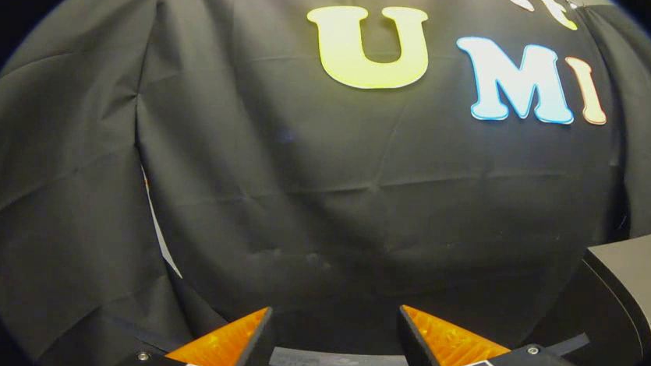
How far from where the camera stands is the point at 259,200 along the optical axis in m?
0.562

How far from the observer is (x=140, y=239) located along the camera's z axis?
472 mm

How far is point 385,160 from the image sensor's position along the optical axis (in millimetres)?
567

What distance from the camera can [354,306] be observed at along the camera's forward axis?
1.974ft

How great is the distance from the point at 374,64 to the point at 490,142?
1.208 feet

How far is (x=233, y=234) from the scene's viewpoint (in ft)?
1.838

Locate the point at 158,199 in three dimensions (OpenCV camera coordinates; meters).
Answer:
(-0.404, 0.036, 0.506)

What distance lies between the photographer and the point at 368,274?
23.37 inches

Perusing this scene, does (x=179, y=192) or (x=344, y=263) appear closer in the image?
(x=179, y=192)

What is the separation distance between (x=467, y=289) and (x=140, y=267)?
0.883 meters

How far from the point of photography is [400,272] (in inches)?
23.05

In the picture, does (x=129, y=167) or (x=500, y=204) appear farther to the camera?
(x=500, y=204)

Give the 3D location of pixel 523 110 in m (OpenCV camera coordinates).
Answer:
(0.533, -0.247, 0.497)

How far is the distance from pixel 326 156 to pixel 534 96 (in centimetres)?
63.1

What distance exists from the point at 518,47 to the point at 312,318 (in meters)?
1.107

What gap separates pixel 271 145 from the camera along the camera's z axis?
551mm

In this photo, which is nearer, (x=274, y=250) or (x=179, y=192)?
(x=179, y=192)

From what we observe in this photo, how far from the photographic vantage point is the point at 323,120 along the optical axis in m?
0.553

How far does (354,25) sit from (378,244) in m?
0.648

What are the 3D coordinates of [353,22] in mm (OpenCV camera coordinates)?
(63, -482, 518)

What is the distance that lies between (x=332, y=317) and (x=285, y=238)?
299 mm
